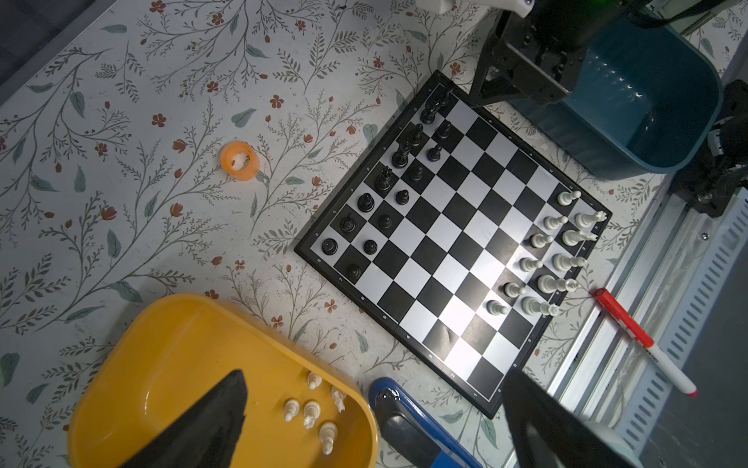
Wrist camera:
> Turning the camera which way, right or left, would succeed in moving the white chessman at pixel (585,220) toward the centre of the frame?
right
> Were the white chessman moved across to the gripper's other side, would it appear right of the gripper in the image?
no
